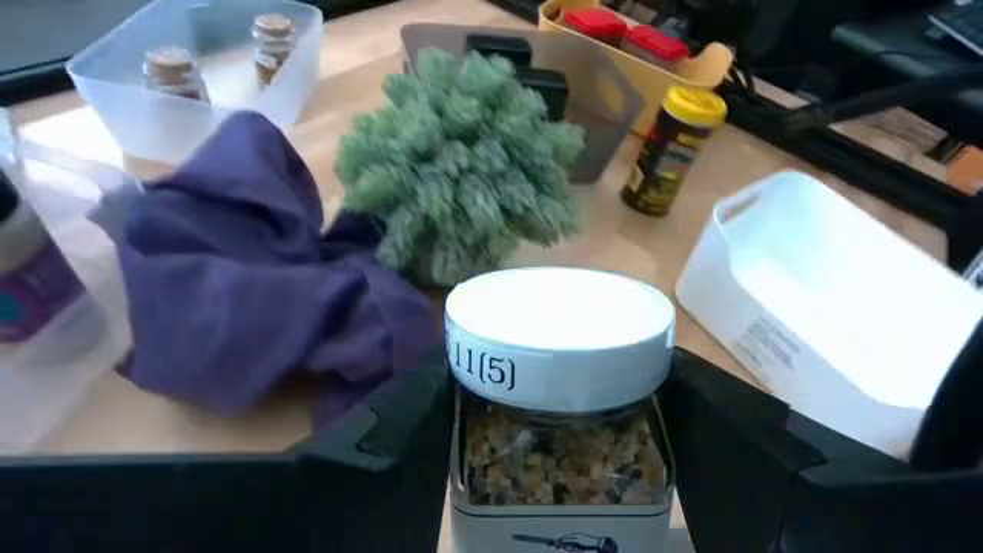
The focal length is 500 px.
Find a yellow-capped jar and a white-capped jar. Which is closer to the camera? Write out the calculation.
Yellow-capped jar: pixel (695, 108), depth ≈ 39.4 cm
White-capped jar: pixel (558, 329), depth ≈ 8.4 cm
Depths: 8.4 < 39.4
Closer: white-capped jar
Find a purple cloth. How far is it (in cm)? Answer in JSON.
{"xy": [268, 300], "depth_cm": 22.8}
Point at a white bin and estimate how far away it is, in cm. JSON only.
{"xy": [837, 312], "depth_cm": 40.9}
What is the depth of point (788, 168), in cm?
60.1
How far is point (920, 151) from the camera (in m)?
0.65
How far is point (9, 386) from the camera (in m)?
0.25
